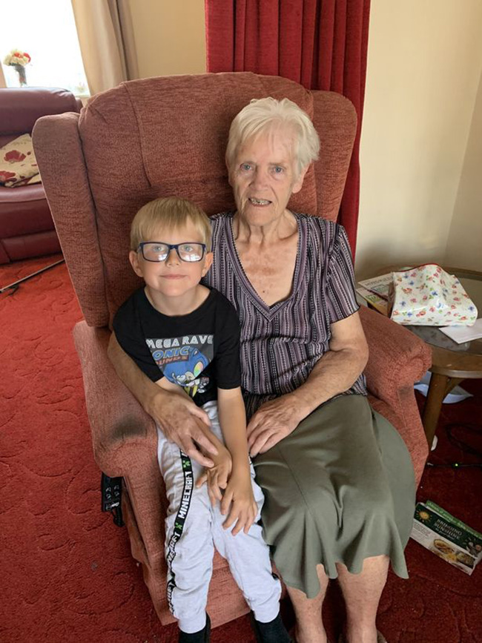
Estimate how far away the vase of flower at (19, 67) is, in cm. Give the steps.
Opposite edges: (20, 50), (20, 86)
Actual size ≈ 29.3 cm
Size in pixels = 86 - 50 = 36 px
Focal length ≈ 460 px
Depth = focal length × actual size / size in pixels = 460 × 29.3 / 36 = 374.4 cm
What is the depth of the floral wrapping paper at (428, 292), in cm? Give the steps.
Opposite edges: (390, 308), (477, 308)
Actual size ≈ 29.1 cm
Size in pixels = 477 - 390 = 87 px
Depth = focal length × actual size / size in pixels = 460 × 29.1 / 87 = 153.9 cm
